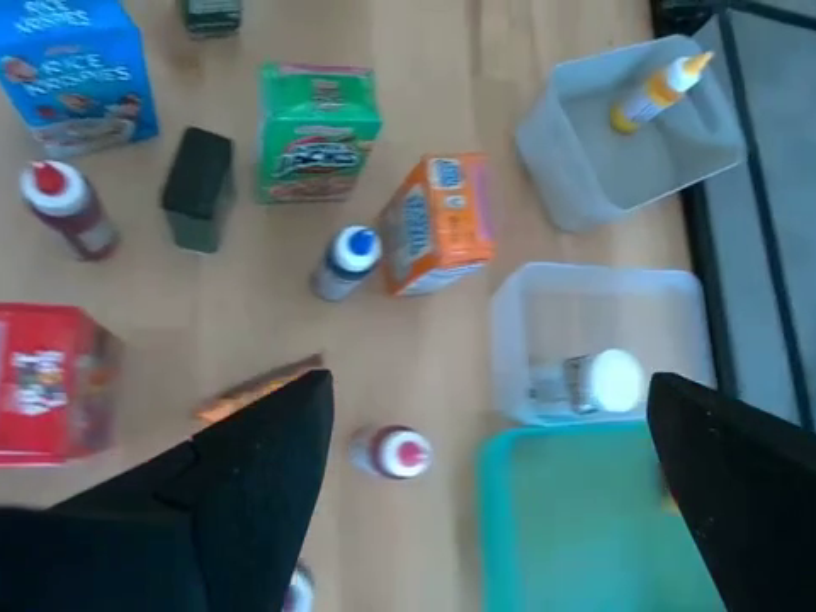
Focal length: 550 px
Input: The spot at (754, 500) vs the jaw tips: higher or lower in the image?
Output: Lower.
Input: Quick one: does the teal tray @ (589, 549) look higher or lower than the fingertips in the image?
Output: Lower.
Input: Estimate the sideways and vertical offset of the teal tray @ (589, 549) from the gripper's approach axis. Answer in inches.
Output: 4.4 inches right; 12.2 inches down.
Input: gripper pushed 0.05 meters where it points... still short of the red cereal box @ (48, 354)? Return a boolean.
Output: True
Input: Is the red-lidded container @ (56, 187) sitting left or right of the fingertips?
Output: Left.
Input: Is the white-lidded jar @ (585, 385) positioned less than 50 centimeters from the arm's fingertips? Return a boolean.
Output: True
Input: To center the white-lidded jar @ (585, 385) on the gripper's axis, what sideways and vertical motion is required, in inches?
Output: 3.5 inches right; 5.3 inches down.
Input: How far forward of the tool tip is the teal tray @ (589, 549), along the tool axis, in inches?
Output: ~10.8 inches.
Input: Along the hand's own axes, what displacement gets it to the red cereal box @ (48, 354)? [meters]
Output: 0.196 meters left; 0.057 meters down; 0.135 meters forward.
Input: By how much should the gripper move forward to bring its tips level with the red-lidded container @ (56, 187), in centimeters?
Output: ~20.1 centimeters.
